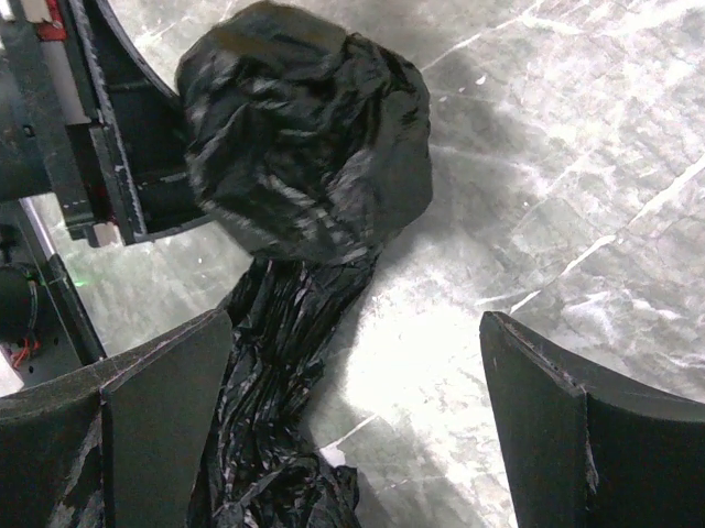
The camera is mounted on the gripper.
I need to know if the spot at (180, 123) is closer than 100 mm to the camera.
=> no
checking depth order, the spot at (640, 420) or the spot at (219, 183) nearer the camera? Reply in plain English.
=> Closer: the spot at (640, 420)
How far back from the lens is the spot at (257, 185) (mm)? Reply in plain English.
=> It's about 172 mm away.
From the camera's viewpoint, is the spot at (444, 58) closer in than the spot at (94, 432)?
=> no
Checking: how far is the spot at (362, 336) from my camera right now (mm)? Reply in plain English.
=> I'd estimate 268 mm.
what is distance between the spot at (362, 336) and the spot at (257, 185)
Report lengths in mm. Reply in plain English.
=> Around 124 mm, point to point.
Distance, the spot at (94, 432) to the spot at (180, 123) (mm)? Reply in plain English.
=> Approximately 154 mm.
